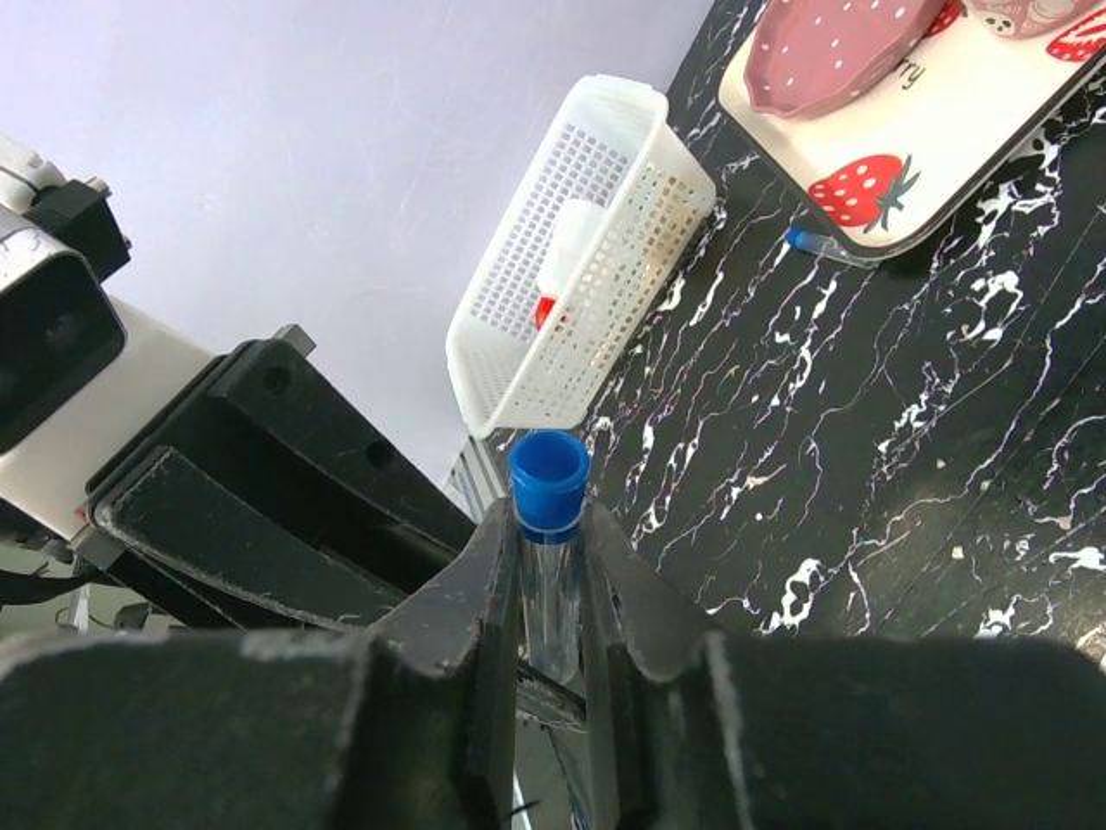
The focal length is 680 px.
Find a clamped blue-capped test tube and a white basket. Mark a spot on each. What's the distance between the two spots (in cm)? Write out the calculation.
Clamped blue-capped test tube: at (550, 462), depth ≈ 11.3 cm
White basket: at (609, 151), depth ≈ 76.6 cm
Gap across the image ≈ 31.9 cm
Depth gap = 76.6 - 11.3 = 65.3 cm
Straight-line distance = sqrt(gap across the image^2 + depth gap^2) = sqrt(31.9^2 + 65.3^2) = 72.7 cm
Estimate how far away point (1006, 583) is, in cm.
31.2
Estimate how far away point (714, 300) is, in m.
0.58
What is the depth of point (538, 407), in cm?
66.6
